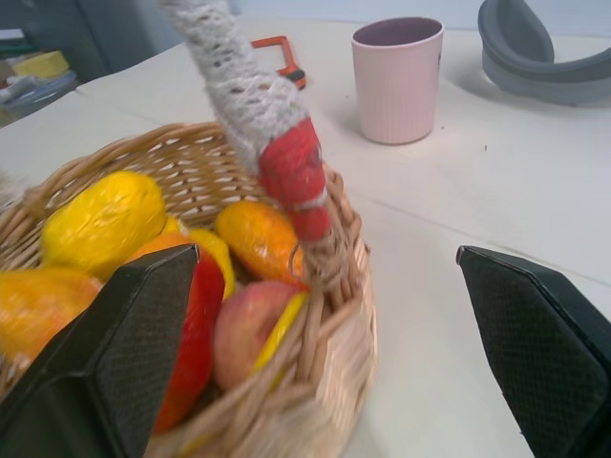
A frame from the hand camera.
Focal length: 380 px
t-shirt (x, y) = Can't see any t-shirt.
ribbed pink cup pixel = <397, 78>
